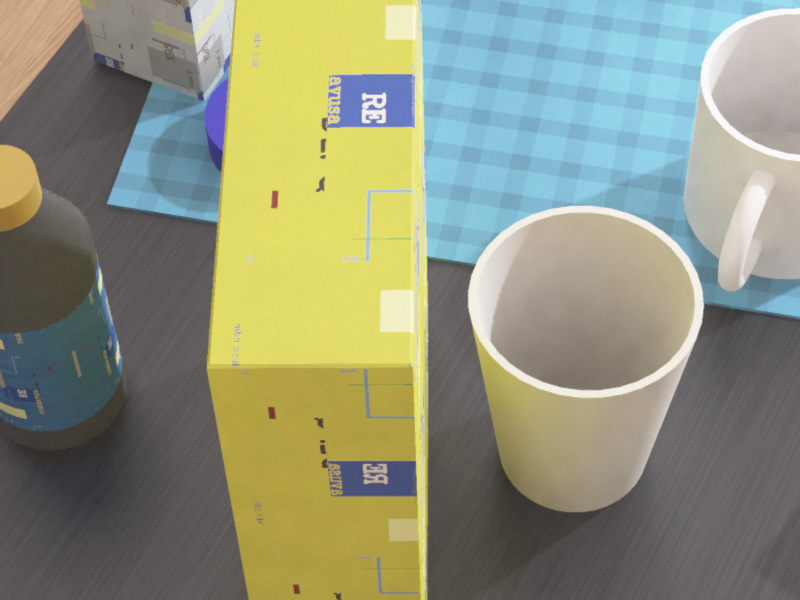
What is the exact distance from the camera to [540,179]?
3.020ft

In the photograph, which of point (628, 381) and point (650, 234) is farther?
point (628, 381)

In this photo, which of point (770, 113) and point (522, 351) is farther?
point (770, 113)

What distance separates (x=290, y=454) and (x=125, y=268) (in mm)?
341

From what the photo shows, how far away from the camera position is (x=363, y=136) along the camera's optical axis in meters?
0.583

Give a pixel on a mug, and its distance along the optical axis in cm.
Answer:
[744, 168], 83.8 cm

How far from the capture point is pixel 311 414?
558 millimetres

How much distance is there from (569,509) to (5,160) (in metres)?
0.259

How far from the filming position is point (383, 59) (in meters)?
0.599

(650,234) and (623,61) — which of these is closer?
(650,234)

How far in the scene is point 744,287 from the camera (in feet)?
2.901

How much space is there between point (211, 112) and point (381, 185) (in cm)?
36.2

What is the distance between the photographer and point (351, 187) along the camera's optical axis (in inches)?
22.54

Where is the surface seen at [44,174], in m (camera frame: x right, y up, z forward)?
(-0.160, 0.056, 0.931)

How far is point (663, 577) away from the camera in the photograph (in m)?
0.808

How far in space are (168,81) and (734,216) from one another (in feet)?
0.916

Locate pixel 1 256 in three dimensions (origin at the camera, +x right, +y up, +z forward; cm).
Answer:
(-14.6, 1.6, 75.7)

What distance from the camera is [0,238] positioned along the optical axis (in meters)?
0.754
